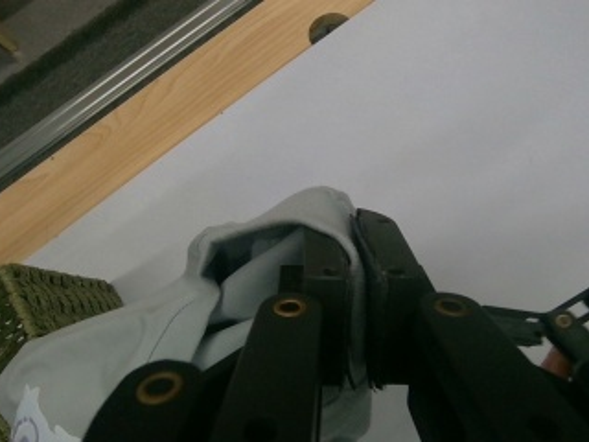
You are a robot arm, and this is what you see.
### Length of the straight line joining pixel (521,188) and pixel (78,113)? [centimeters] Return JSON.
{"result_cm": 113.7}

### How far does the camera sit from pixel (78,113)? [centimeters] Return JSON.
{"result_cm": 110.7}

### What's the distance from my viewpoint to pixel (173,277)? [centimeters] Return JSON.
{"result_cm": 36.2}

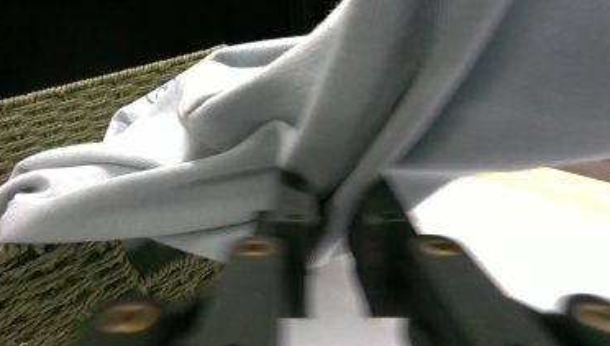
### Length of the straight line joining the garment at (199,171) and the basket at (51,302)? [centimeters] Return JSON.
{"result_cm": 10.2}

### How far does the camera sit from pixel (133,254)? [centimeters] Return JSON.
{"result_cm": 16.8}

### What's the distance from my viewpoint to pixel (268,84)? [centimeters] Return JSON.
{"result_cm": 9.9}

